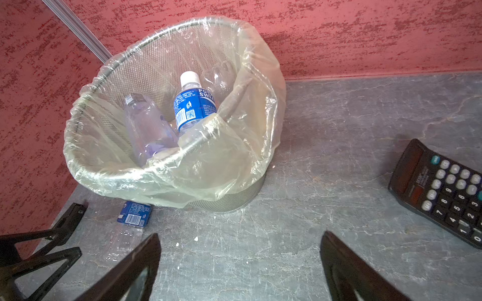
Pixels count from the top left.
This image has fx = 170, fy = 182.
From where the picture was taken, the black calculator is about 294 mm away.
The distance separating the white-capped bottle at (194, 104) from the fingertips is 187 mm.
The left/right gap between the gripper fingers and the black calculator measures 340 mm to the right.
